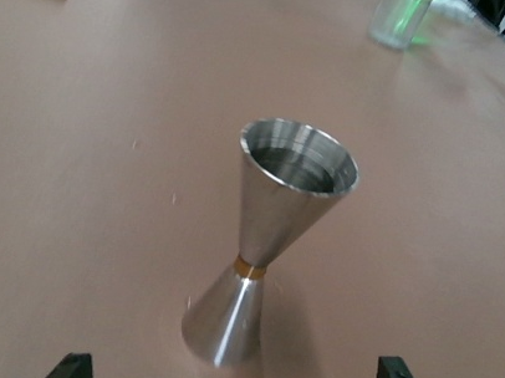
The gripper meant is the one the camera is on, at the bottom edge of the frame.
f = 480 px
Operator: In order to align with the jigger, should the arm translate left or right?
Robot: Right.
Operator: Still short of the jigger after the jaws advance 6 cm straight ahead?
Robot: No.
